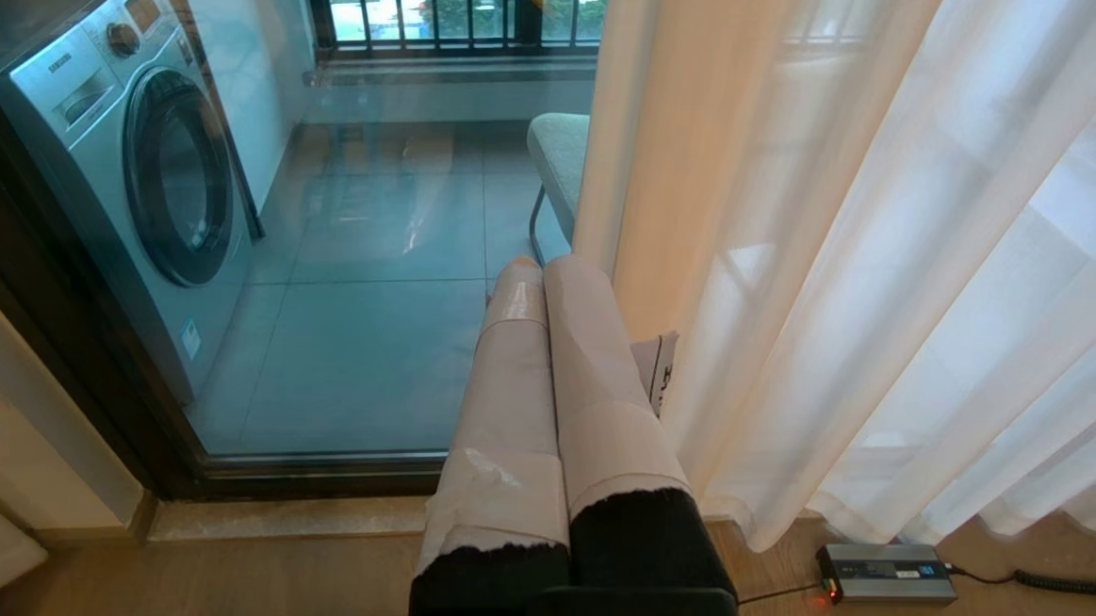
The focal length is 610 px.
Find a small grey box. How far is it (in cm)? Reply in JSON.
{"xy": [889, 572], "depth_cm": 118.3}
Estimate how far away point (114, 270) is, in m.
0.92
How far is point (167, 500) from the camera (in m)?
1.30
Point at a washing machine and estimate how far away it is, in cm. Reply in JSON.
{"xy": [126, 173], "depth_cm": 79.1}
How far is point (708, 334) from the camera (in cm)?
78.8
